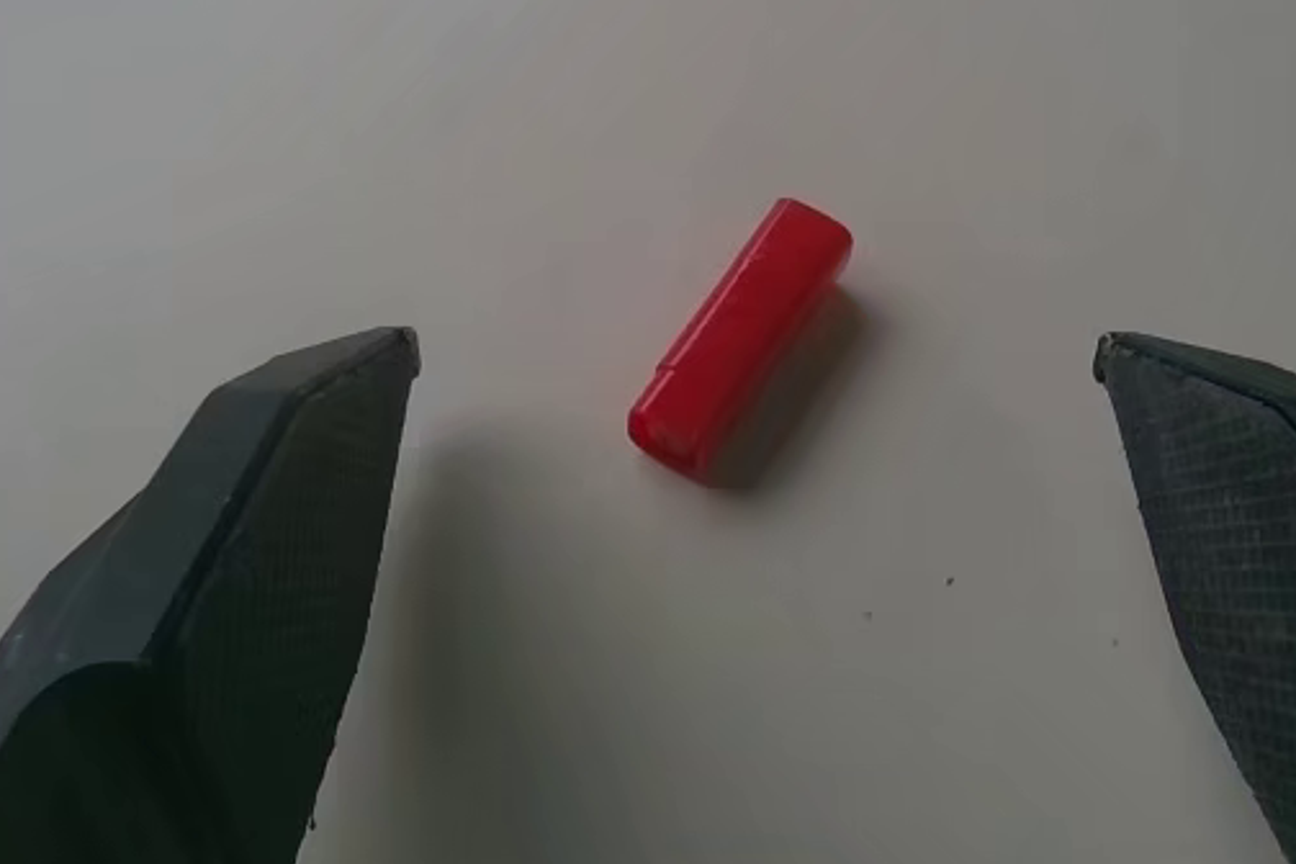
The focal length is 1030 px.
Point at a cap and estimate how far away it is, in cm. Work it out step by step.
Location: (734, 335)
Opposite edges: (656, 458), (827, 216)
Apparent size = √((827 - 656)² + (458 - 216)²) = 296 px
Actual size ≈ 3.3 cm
Distance from the camera = focal length · actual size / apparent size = 1030 · 3.3 / 296 = 11.5 cm
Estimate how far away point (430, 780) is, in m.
0.091
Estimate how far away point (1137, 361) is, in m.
0.093
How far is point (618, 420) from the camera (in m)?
0.113
